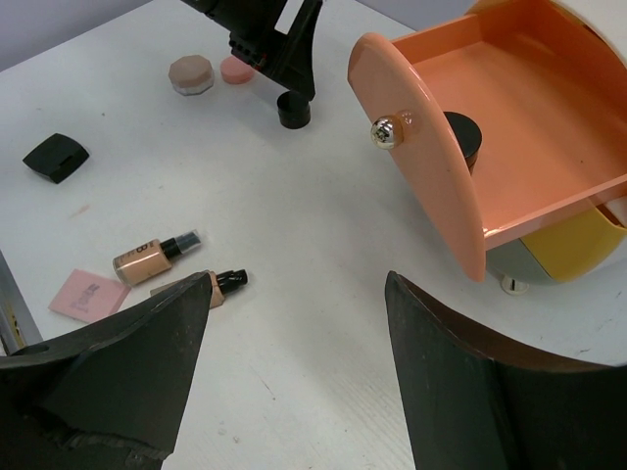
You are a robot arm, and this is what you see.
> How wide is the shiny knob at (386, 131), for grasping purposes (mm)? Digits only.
21
